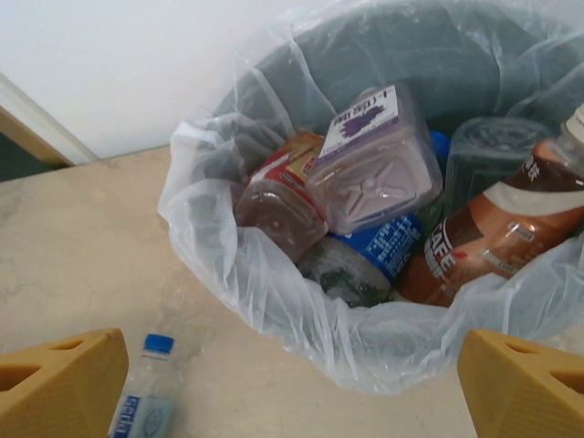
Gripper stays still; the blue cap at pixel (x=161, y=344) moves. Left or right in the image to align? Answer: right
If the white bag at pixel (x=471, y=58) stays put, which way does the blue cap at pixel (x=161, y=344) go to reach it, right or left? Answer: right
Toward which side of the frame must the blue cap at pixel (x=161, y=344) be moved to get to the white cap at pixel (x=575, y=125)? Say left or right. Answer: right
To reach the blue cap at pixel (x=161, y=344), which is stationary, would the white cap at pixel (x=575, y=125) move closer to the camera or farther from the camera? Answer: farther
